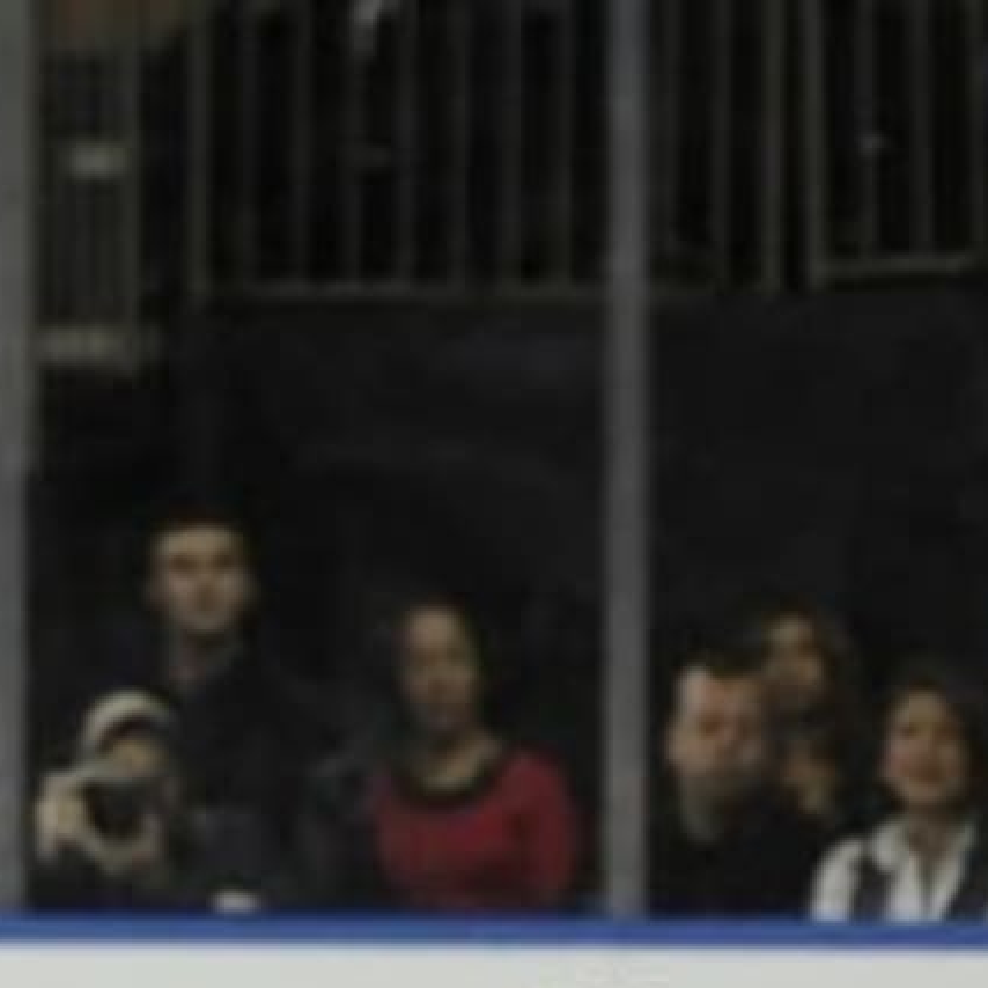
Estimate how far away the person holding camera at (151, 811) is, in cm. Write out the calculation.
Endpoints: (32, 858), (274, 858)
Physical span ≈ 25.5 cm
Span in pixels = 274 - 32 = 242 px
Focal length ≈ 16950 px
Depth = focal length * physical span / span in pixels = 16950 * 25.5 / 242 = 1786.1 cm
